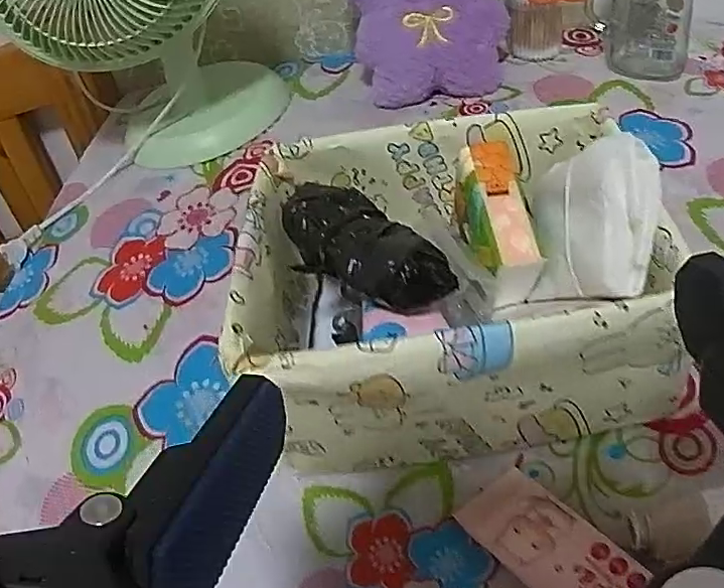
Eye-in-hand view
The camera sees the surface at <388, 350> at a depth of 0.227 meters.
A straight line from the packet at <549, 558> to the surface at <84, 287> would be 0.374 meters long.
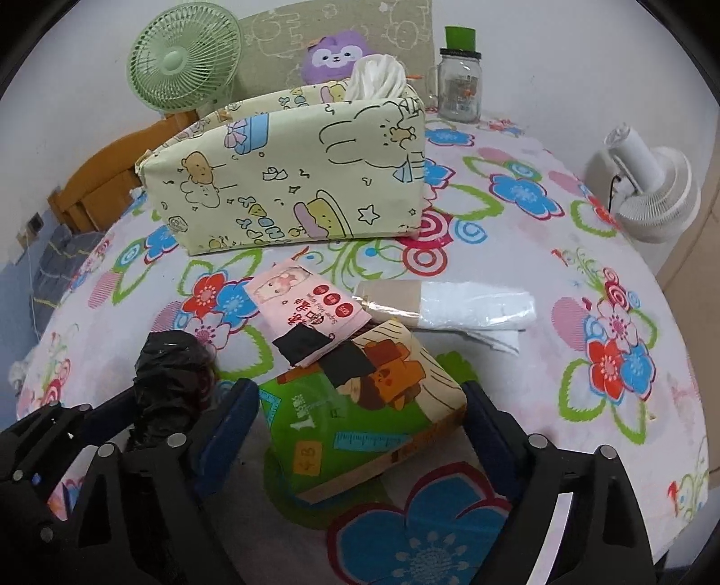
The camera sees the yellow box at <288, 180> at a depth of 0.149 meters.
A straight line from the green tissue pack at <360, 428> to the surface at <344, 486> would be 0.027 meters long.
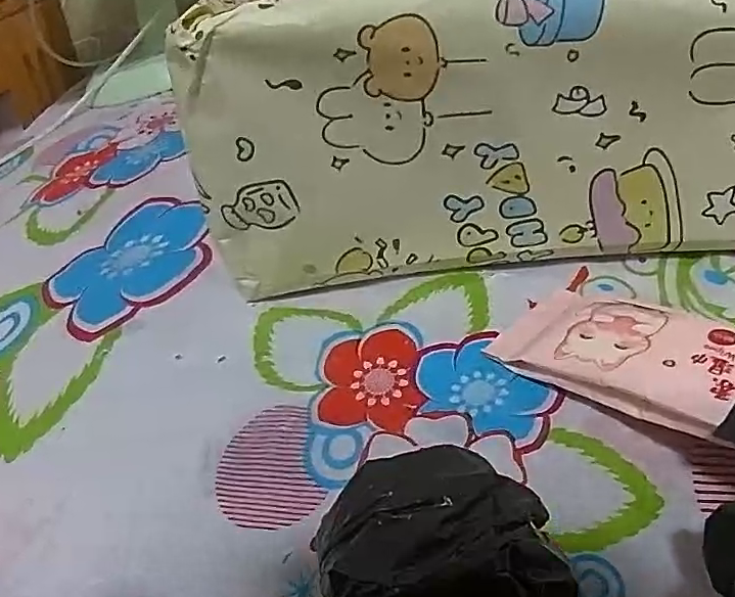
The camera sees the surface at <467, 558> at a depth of 0.096 meters.
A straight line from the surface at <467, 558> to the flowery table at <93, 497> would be 0.119 meters long.
